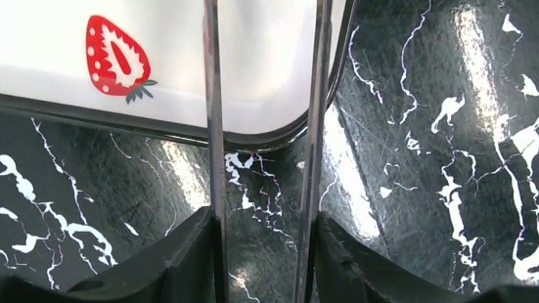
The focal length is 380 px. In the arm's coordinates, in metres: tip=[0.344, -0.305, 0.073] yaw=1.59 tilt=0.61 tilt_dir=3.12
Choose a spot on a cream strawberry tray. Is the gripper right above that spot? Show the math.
Cream strawberry tray: pixel (78, 24)
Spot straight below the gripper: (263, 178)
Error right in the image: about -0.090 m
Error up in the image: about 0.078 m
Image right, in the arm's axes = (cos(yaw), sin(yaw)) = (cos(1.59), sin(1.59)) = (-0.019, 1.000)
Image up, in the arm's axes = (-sin(yaw), cos(yaw)) = (-1.000, -0.019)
Move = error right * image right + error up * image up = -0.090 * (-0.019, 1.000) + 0.078 * (-1.000, -0.019) = (-0.076, -0.091) m
New position = tip + move = (0.344, -0.305) + (-0.076, -0.091) = (0.268, -0.396) m
Distance to move = sqrt((-0.076)^2 + (-0.091)^2) = 0.119 m
Lined up (within 0.02 m)? 0.119 >= 0.02, so no
